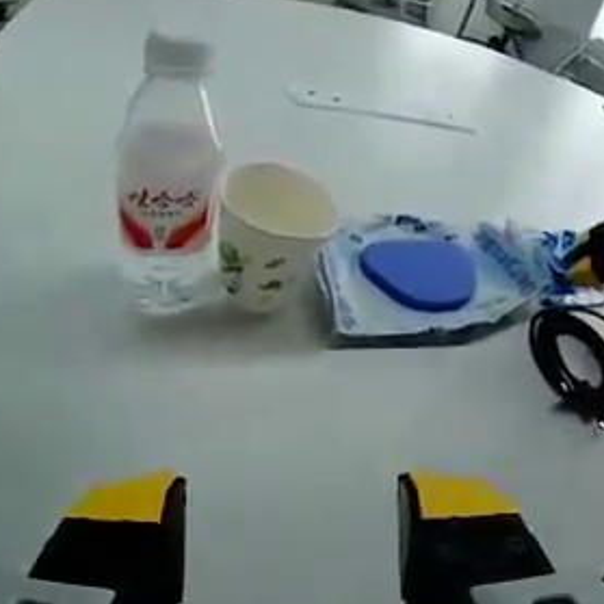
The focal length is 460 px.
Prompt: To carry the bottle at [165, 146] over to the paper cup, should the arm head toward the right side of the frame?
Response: yes

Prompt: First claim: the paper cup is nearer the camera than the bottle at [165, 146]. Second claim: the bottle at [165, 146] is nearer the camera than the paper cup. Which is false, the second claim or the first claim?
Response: the first claim

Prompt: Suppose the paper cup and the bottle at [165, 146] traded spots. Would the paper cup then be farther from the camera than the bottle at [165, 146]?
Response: no

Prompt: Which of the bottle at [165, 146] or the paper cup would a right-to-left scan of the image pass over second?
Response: the bottle

